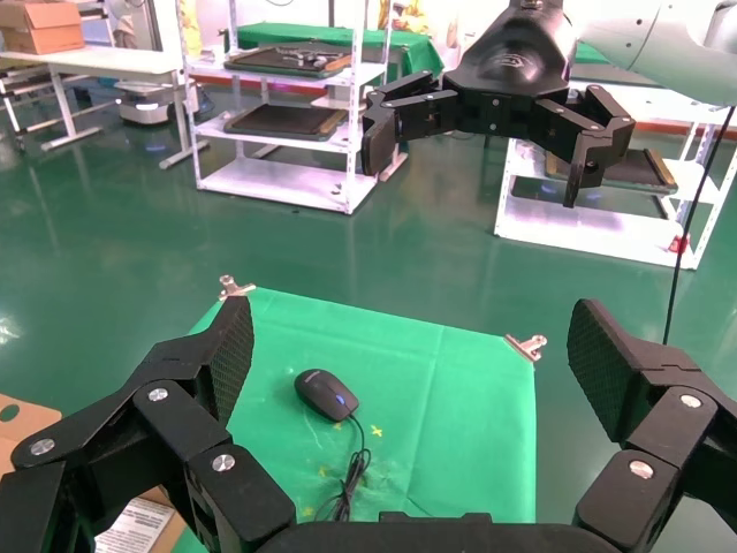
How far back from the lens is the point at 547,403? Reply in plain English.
It's roughly 5.5 ft from the lens.
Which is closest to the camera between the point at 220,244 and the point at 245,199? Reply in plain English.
the point at 220,244
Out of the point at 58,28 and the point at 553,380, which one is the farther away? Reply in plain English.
The more distant is the point at 58,28.
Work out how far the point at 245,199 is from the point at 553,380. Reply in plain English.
I'd say 6.4 ft.
